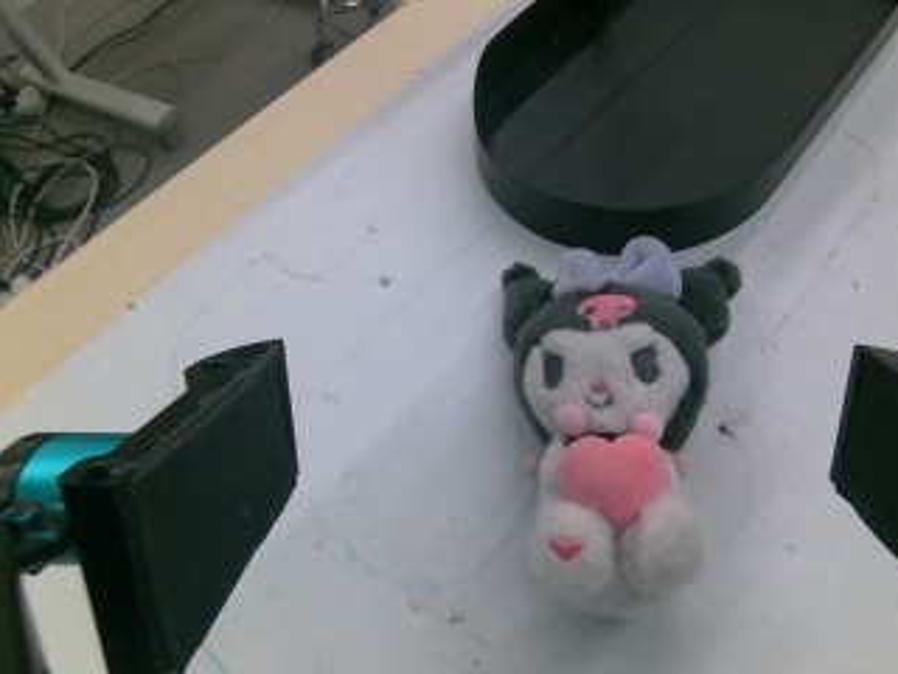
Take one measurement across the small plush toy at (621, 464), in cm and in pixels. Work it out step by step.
Physical size: about 11.7 cm
Edges: (621, 256), (621, 613)
Size in pixels = 613 - 256 = 357 px
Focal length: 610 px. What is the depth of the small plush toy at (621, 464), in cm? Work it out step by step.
Depth = focal length * physical size / size in pixels = 610 * 11.7 / 357 = 20.0 cm
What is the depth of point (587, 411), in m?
0.184
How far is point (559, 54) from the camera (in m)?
0.337
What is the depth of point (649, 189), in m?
0.285
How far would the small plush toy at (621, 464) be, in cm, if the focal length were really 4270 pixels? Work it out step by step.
Depth = focal length * physical size / size in pixels = 4270 * 11.7 / 357 = 139.9 cm
